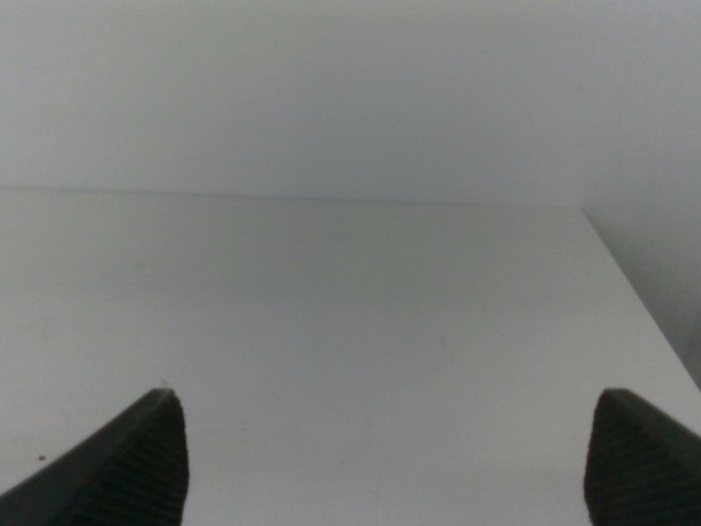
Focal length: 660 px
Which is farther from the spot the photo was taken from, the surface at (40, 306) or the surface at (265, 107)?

the surface at (265, 107)

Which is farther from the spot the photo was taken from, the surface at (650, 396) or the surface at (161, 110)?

the surface at (161, 110)

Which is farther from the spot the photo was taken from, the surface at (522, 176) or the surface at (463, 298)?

the surface at (522, 176)

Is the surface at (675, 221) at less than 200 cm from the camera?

yes

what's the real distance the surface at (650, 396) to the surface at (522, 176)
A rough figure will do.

approx. 28 cm

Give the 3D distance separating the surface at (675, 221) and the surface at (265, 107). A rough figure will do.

approx. 41 cm

